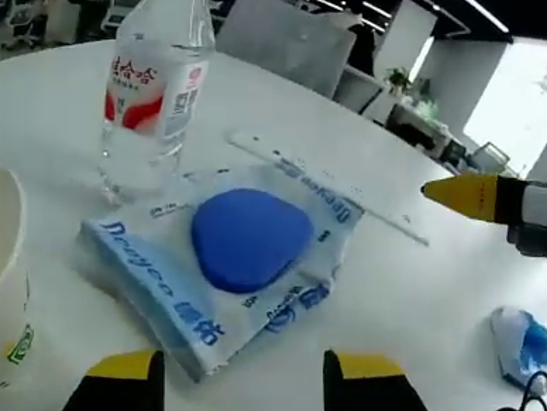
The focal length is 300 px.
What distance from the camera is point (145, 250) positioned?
0.550 feet

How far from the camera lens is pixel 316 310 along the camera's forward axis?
7.79 inches

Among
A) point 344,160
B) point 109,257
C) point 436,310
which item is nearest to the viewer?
point 109,257

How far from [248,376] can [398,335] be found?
12.3 centimetres

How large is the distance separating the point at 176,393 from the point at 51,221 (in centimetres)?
14.5

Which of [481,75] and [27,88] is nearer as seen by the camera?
[27,88]

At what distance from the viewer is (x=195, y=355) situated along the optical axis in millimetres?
135

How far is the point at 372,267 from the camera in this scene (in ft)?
0.831

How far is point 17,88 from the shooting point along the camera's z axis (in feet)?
0.936

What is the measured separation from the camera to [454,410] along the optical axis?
0.516 feet

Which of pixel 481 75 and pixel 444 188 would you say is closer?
pixel 444 188

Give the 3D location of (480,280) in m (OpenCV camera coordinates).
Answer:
(0.262, 0.091, 0.305)

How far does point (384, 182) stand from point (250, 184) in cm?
22.1

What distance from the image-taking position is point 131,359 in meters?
0.084

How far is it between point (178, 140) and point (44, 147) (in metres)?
0.151

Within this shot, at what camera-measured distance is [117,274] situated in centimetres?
15.7

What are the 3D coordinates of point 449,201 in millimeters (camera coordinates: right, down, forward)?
(118, -3, 177)

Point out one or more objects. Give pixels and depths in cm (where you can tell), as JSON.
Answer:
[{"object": "clear water bottle", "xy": [157, 72]}, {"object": "white table", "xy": [413, 318], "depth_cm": 22.1}, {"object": "small blue-and-white wrapper", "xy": [522, 343]}, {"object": "blue-and-white soft packet", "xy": [191, 294], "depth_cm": 15.8}]
